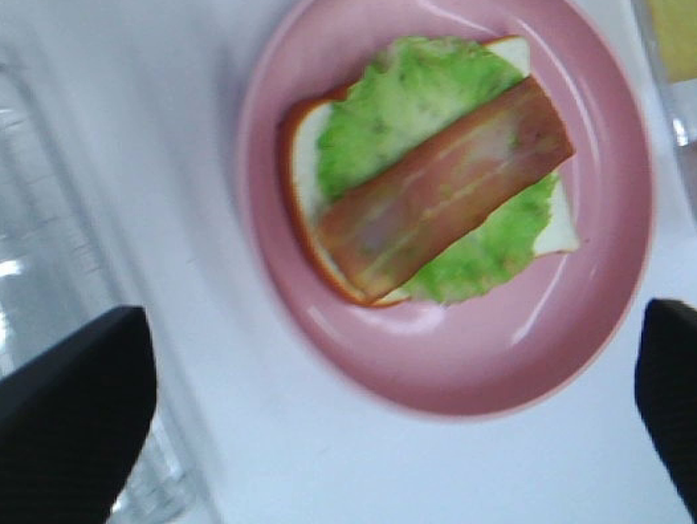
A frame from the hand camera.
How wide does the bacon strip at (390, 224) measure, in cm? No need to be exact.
4
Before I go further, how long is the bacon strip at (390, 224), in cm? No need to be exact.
12
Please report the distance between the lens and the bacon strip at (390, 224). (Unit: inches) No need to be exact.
11
